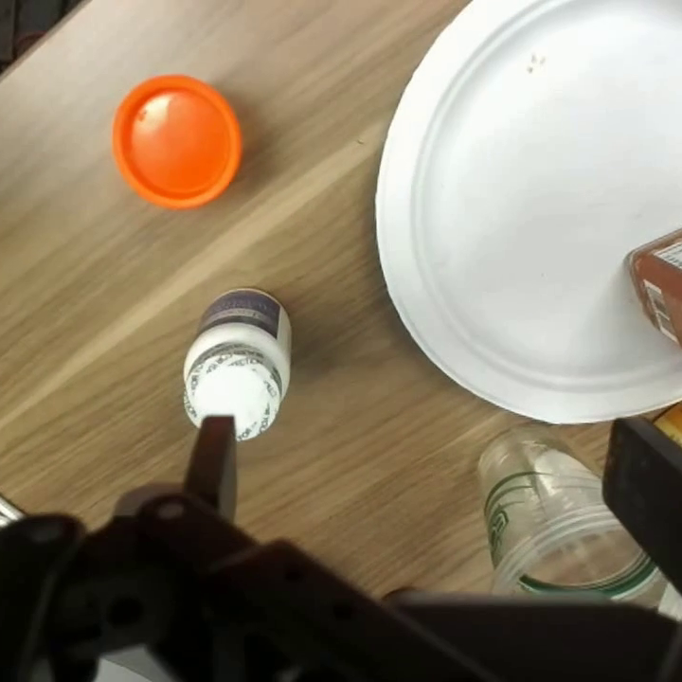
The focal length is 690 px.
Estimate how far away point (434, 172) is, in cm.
32.1
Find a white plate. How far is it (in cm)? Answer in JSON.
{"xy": [607, 121], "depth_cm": 31.9}
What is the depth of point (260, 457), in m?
0.388
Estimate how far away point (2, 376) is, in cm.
37.3
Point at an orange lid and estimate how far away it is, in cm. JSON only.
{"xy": [173, 121], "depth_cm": 27.4}
